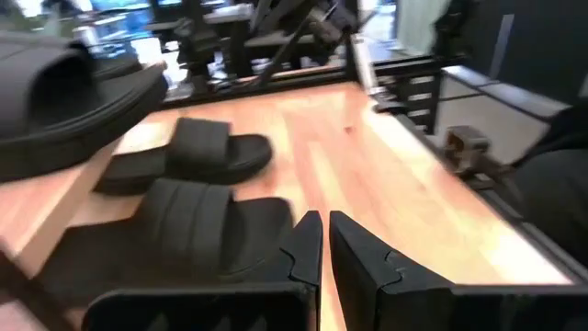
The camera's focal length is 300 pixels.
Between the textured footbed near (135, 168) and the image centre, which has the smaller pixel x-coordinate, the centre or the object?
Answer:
the object
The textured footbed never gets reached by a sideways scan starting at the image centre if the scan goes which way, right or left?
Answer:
right
